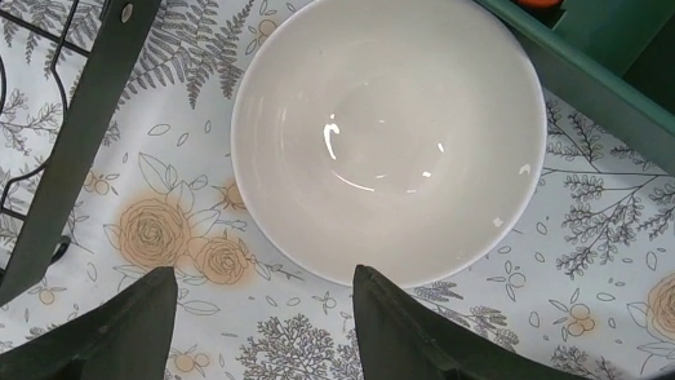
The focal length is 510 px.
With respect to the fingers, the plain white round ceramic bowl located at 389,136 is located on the right.
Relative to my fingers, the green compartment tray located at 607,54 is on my right.
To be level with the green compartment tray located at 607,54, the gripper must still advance 12.3 centimeters.
